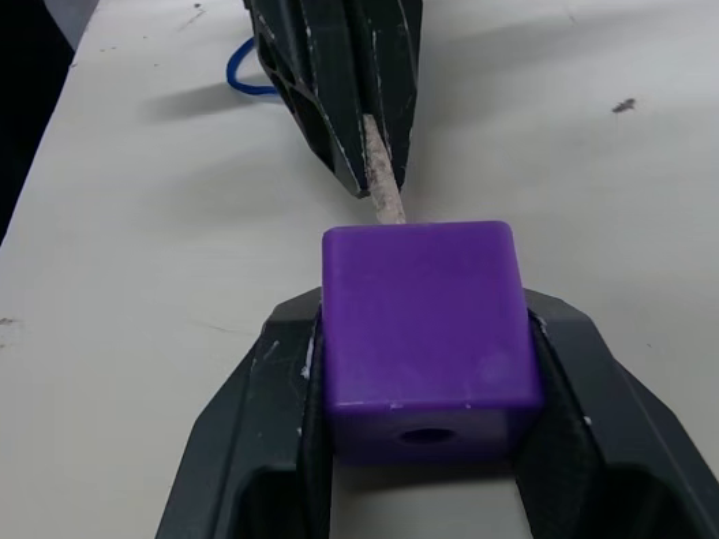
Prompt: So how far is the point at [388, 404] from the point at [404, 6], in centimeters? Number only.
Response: 8.3

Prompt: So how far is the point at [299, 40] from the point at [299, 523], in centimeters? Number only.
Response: 8.3

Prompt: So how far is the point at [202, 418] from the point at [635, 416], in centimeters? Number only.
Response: 5.1

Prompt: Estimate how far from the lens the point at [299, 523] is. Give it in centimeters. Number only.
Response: 6.3

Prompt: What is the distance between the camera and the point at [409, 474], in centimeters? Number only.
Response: 8.7

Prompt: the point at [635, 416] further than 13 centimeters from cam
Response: nope

